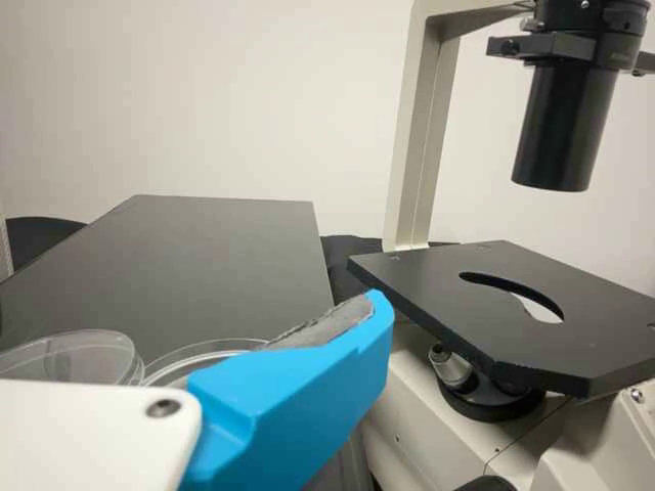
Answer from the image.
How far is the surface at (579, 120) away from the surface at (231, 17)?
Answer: 85.0 cm
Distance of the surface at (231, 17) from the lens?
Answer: 93.1 cm
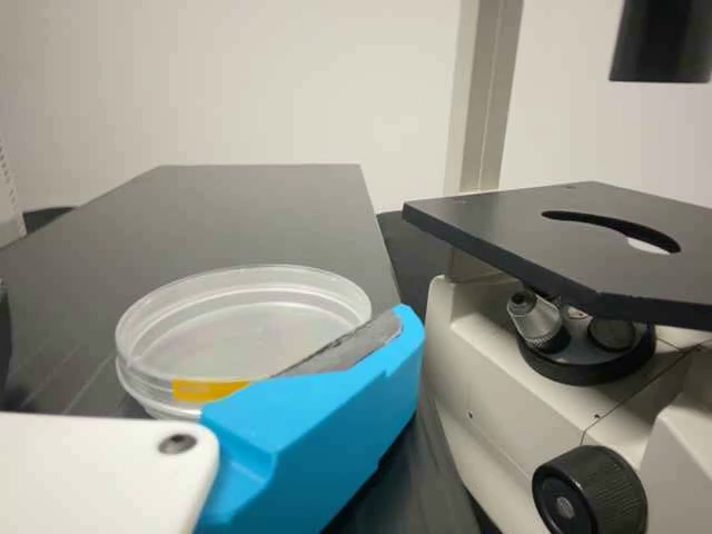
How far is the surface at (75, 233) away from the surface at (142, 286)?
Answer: 12.9 cm
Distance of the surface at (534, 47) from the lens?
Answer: 93.3 cm
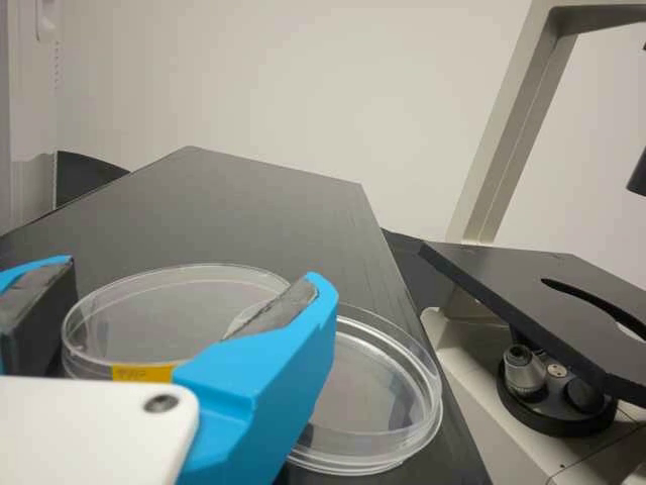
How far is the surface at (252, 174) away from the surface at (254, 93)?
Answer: 50.6 cm
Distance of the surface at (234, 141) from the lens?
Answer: 101.8 cm
